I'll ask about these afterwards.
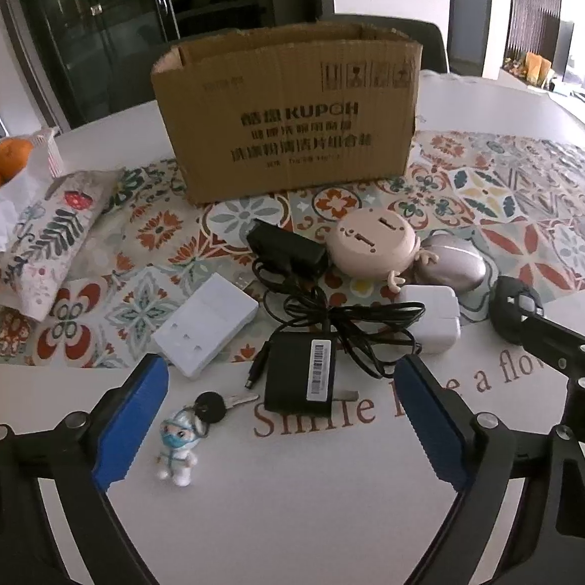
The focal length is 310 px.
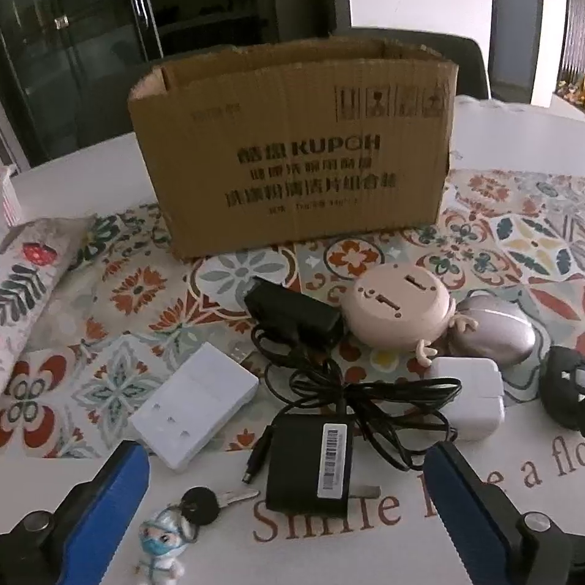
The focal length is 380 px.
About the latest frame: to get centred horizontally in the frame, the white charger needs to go left.
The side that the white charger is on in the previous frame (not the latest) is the right.
